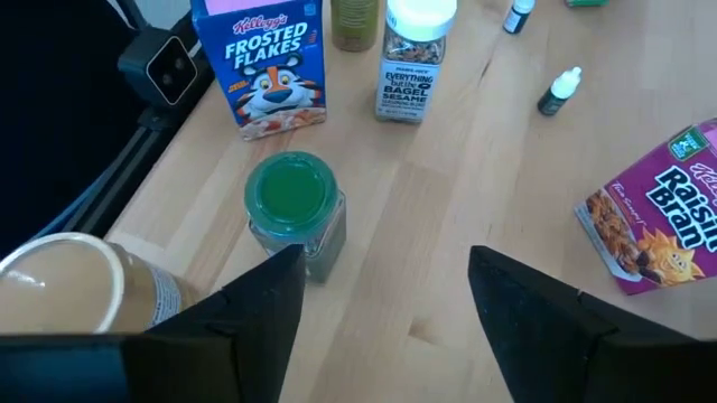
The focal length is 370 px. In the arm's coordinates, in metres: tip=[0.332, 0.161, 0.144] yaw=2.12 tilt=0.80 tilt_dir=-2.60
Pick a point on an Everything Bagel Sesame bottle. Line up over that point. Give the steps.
Everything Bagel Sesame bottle: at (413, 56)
Spot straight below the gripper: (370, 323)
Offset right in the image: about 0.027 m
Offset up in the image: about 0.161 m
Image right, in the arm's axes = (cos(yaw), sin(yaw)) = (cos(2.12), sin(2.12)) = (-0.522, 0.853)
Image up, in the arm's axes = (-sin(yaw), cos(yaw)) = (-0.853, -0.522)
Move = offset right * image right + offset up * image up = 0.027 * (-0.522, 0.853) + 0.161 * (-0.853, -0.522) = (-0.151, -0.061) m
New position = tip + move = (0.332, 0.161) + (-0.151, -0.061) = (0.181, 0.100) m
Distance to move = sqrt((-0.151)^2 + (-0.061)^2) = 0.163 m
Lined up before the move (within 0.02 m)? 0.163 >= 0.02, so no
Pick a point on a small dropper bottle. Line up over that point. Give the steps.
Small dropper bottle: at (559, 92)
Spot straight below the gripper: (370, 323)
Offset right in the image: about 0.159 m
Offset up in the image: about 0.181 m
Image right, in the arm's axes = (cos(yaw), sin(yaw)) = (cos(2.12), sin(2.12)) = (-0.522, 0.853)
Image up, in the arm's axes = (-sin(yaw), cos(yaw)) = (-0.853, -0.522)
Move = offset right * image right + offset up * image up = 0.159 * (-0.522, 0.853) + 0.181 * (-0.853, -0.522) = (-0.237, 0.041) m
New position = tip + move = (0.332, 0.161) + (-0.237, 0.041) = (0.095, 0.202) m
Distance to move = sqrt((-0.237)^2 + 0.041^2) = 0.241 m
Lined up before the move (within 0.02 m)? 0.241 >= 0.02, so no
